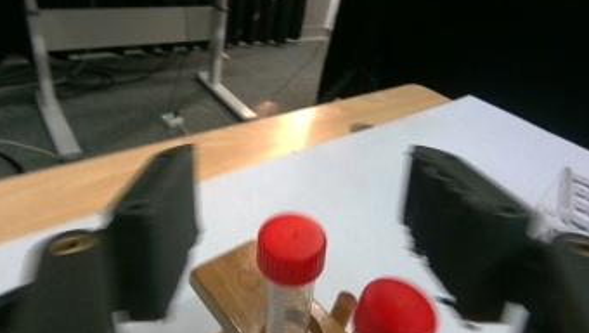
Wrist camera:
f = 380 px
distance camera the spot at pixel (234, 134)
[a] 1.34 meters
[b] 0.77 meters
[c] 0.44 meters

c

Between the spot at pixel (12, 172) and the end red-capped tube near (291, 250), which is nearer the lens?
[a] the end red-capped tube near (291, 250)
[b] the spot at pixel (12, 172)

a

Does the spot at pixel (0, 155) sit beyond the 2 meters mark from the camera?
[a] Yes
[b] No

b

